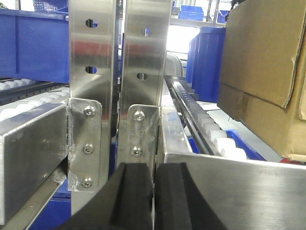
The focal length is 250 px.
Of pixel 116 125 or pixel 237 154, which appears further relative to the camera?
pixel 116 125

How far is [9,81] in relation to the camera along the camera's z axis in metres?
0.65

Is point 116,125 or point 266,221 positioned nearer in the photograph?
point 266,221

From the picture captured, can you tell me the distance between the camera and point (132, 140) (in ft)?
1.01

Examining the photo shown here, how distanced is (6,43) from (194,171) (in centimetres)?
68.8

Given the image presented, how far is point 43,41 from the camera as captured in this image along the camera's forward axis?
0.66 metres

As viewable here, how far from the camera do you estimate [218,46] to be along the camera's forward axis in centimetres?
64.8

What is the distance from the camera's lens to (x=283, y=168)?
16.2cm

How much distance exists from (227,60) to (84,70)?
1.146 ft

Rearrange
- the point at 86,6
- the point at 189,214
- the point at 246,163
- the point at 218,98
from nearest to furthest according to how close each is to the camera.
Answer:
the point at 189,214 < the point at 246,163 < the point at 86,6 < the point at 218,98

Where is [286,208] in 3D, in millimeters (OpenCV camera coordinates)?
(89, 62, 171)

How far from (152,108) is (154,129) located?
0.086 ft

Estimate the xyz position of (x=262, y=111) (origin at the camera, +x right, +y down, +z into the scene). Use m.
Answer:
(0.155, -0.005, 0.362)

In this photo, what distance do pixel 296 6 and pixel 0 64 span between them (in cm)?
68.0

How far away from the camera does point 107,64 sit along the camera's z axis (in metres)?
0.27

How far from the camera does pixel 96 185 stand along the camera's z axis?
327 millimetres

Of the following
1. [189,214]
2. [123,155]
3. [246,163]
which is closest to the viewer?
[189,214]

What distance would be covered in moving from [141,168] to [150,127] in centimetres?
20.2

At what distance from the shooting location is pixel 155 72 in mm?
281

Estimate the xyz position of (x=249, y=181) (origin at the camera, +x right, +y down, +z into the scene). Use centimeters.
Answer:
(6.1, 4.2, 16.4)

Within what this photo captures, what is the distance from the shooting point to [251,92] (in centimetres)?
39.5

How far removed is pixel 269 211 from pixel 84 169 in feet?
0.71

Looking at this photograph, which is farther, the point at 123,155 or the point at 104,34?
the point at 123,155
